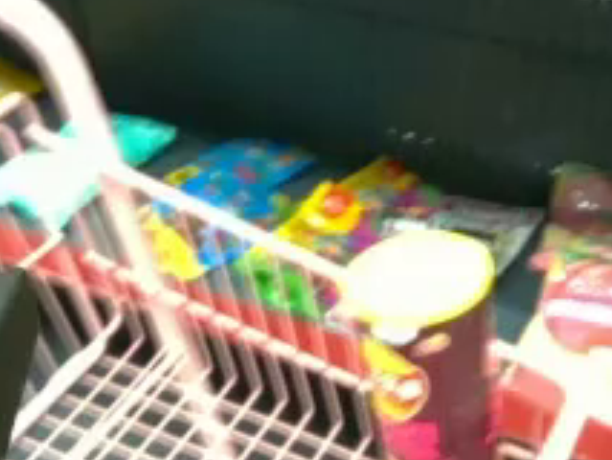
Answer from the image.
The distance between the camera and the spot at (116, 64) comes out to 122.1 centimetres.
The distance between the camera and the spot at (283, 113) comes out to 113.7 centimetres.
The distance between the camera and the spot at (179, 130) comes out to 117.1 centimetres.
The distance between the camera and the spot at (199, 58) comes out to 115.4 centimetres.
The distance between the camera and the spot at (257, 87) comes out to 113.5 centimetres.
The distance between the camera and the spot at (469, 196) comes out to 107.1 centimetres.
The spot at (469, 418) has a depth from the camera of 45.5 centimetres.
